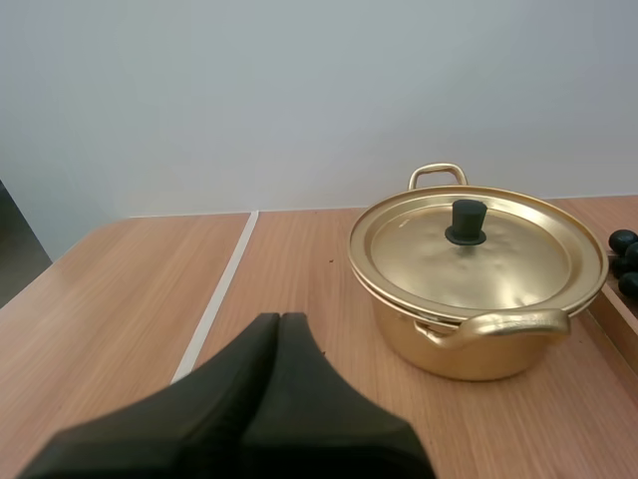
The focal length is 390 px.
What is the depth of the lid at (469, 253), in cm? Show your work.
True size ≈ 17.1 cm
Opposite edges: (366, 211), (586, 301)
Size in pixels = √((586 − 366)² + (301 − 211)²) = 238 px
Depth = focal length × true size ÷ size in pixels = 390 × 17.1 ÷ 238 = 28.0 cm
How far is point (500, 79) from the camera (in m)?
0.408
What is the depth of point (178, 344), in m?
0.316
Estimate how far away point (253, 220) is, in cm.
49.6
